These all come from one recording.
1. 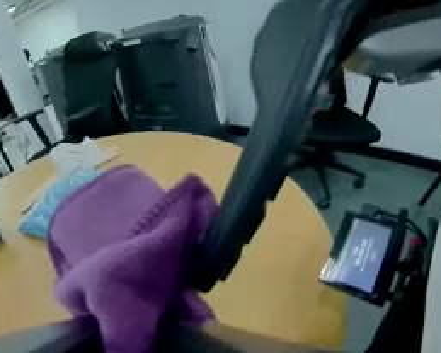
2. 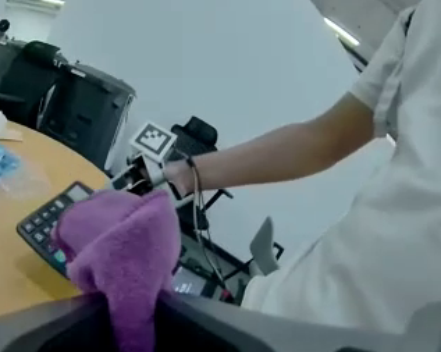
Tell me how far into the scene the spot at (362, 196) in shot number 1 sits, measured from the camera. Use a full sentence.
As far as I can tell, the spot at (362, 196) in shot number 1 is 1.75 m from the camera.
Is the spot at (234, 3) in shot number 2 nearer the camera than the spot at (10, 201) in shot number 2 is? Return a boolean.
false
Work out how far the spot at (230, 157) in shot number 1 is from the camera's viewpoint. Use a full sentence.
The estimated depth of the spot at (230, 157) in shot number 1 from the camera is 0.70 m.
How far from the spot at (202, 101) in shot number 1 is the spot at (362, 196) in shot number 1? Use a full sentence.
In the real scene, the spot at (362, 196) in shot number 1 and the spot at (202, 101) in shot number 1 are separated by 1.23 m, point to point.
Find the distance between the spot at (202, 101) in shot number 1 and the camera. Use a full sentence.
The depth of the spot at (202, 101) in shot number 1 is 1.67 m.
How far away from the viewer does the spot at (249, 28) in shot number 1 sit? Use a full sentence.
In camera coordinates, the spot at (249, 28) in shot number 1 has a depth of 1.84 m.
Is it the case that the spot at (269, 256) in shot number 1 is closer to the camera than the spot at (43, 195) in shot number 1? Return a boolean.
true
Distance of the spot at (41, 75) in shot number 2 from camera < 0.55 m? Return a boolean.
false
